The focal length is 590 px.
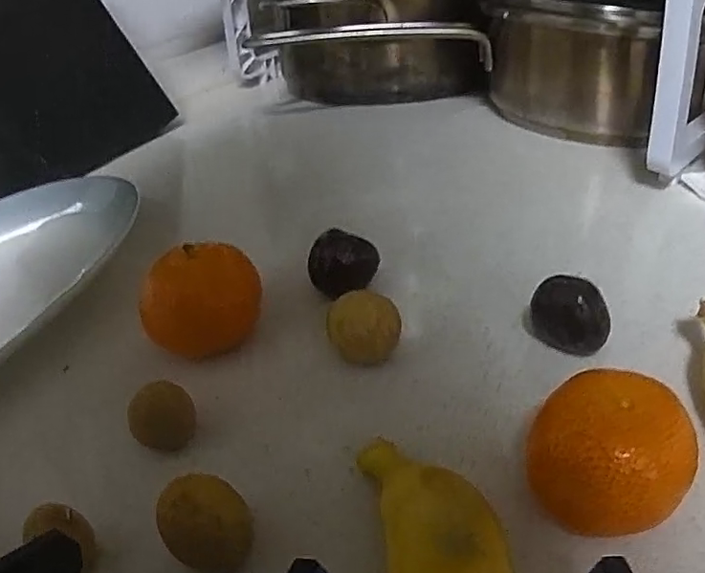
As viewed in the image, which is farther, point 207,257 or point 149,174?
point 149,174

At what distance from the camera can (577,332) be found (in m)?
0.191

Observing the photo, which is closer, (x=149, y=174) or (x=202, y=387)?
(x=202, y=387)

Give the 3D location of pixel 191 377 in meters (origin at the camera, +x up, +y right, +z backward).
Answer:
(-0.032, -0.062, -0.218)

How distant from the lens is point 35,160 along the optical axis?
1.303 ft

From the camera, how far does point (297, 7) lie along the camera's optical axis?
42.2 cm

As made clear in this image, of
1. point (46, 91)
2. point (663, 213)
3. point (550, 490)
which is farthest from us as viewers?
point (46, 91)

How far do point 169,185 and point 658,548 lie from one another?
0.348m

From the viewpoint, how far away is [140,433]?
0.606 ft

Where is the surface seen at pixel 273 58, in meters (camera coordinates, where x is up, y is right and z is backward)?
(0.222, -0.082, -0.541)

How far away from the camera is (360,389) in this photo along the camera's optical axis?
0.656 feet

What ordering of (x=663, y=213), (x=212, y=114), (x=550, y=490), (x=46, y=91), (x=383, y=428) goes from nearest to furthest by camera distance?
(x=550, y=490) → (x=383, y=428) → (x=663, y=213) → (x=46, y=91) → (x=212, y=114)

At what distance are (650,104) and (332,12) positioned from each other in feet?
0.756

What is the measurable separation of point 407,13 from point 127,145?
23.6 centimetres

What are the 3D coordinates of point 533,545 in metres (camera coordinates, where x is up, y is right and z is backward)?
(-0.069, 0.048, -0.142)

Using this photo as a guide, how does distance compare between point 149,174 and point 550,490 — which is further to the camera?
point 149,174

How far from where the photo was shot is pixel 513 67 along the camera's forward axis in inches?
14.27

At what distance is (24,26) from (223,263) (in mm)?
297

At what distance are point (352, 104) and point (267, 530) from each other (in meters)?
0.364

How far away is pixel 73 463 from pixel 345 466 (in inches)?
4.05

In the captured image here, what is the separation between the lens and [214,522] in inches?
5.60

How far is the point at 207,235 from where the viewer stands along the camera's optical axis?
0.309 meters

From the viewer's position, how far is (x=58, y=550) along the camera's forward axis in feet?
0.422
